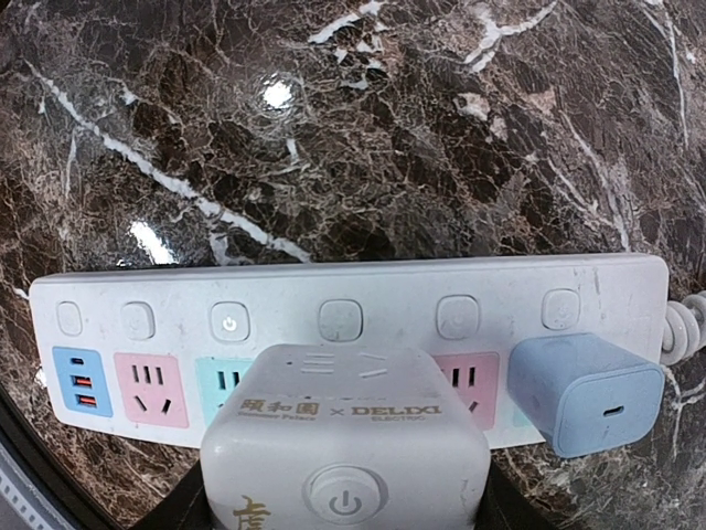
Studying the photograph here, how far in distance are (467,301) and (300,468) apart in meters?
0.089

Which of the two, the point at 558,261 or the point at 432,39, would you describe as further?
the point at 432,39

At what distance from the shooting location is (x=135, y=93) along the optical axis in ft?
0.523

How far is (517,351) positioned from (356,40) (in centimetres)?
14.7

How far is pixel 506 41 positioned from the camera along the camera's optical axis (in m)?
0.146

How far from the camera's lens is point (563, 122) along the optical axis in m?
0.148

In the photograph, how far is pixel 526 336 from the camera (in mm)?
129

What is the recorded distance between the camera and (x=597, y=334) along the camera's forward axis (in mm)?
127

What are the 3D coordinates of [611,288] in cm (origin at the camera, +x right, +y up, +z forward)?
(10.7, -0.9, 12.4)

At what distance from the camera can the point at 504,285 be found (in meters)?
0.128

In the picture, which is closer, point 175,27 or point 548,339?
point 548,339

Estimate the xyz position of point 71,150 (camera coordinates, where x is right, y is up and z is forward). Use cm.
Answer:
(-14.9, 6.3, 16.5)

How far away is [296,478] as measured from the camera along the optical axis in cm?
6.1

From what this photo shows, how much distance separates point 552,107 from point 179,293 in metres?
0.182

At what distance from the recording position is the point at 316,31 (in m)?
0.151

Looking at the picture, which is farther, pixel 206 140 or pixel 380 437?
pixel 206 140

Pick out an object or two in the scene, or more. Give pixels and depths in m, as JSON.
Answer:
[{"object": "white cube plug", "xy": [344, 433], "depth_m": 0.063}, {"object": "blue charger", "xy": [585, 393], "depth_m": 0.088}, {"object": "white power strip", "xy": [364, 289], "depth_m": 0.132}]

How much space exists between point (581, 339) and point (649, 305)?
0.139 ft
